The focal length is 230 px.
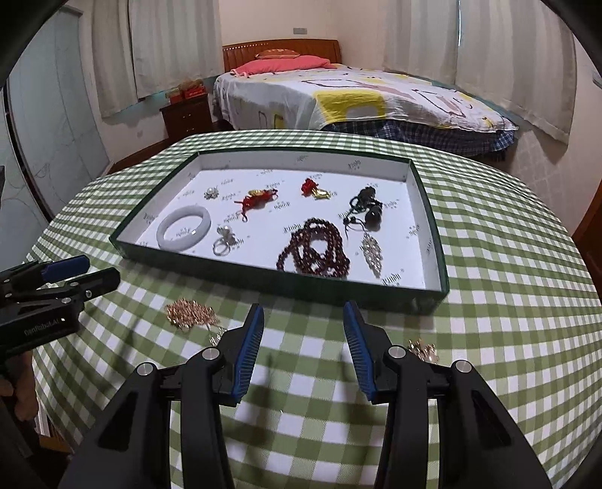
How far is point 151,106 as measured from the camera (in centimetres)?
160.9

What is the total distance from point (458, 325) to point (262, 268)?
0.161 meters

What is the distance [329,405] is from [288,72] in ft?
6.433

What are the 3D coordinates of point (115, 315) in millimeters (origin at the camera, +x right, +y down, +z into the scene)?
(-187, 63, 166)

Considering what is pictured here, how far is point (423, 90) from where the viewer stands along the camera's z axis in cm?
82.3

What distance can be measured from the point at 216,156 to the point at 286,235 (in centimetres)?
20.9

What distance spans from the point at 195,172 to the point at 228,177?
70mm

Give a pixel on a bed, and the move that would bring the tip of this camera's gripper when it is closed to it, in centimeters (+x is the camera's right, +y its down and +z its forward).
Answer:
(358, 98), offset (14.2, -44.2, 37.1)

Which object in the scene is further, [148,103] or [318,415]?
[148,103]

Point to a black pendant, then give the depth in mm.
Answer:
[367,211], 246 mm

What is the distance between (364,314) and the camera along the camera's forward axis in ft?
0.544

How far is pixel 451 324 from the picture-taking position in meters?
0.152

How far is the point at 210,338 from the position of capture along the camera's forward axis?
0.513ft

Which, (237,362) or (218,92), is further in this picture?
(218,92)

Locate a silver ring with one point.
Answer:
[222, 246]

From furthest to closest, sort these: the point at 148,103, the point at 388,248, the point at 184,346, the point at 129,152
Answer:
1. the point at 129,152
2. the point at 148,103
3. the point at 388,248
4. the point at 184,346

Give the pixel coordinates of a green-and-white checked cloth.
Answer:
(508,263)

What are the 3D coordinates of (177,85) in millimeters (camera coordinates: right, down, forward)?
(-1229, -1615, 1542)

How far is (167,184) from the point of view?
0.278 m

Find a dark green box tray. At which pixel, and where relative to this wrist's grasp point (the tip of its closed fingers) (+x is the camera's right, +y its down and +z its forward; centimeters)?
(263, 278), offset (-3.0, -1.7, 3.4)

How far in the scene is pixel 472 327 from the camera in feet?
0.479

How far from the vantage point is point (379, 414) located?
0.375 ft

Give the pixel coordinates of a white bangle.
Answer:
(183, 228)
